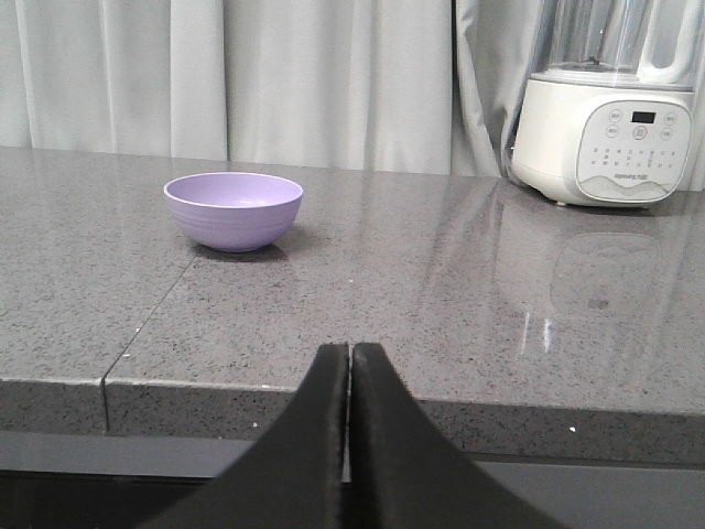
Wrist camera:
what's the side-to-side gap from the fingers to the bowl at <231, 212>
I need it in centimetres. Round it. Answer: left: 10 centimetres
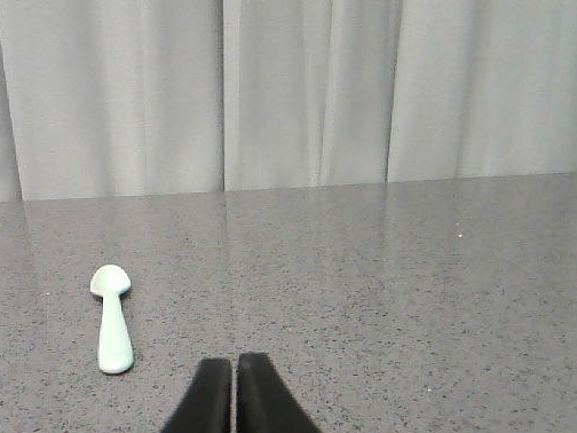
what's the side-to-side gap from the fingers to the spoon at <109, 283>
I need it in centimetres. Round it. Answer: left: 9 centimetres
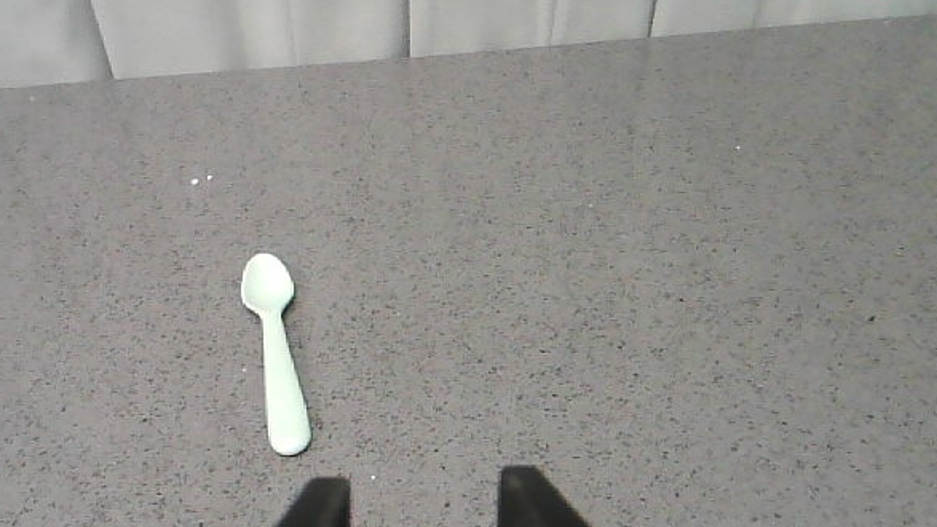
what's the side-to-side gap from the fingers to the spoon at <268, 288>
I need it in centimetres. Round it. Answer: left: 9 centimetres
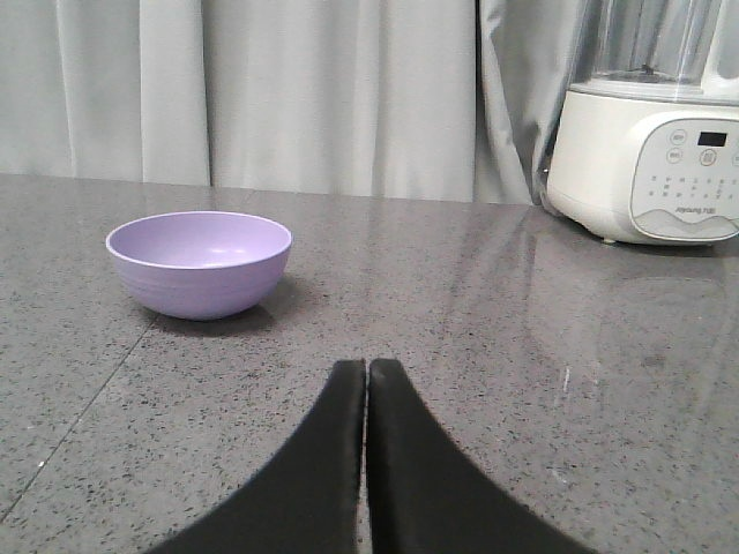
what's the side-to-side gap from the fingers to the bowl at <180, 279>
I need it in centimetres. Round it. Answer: left: 12 centimetres
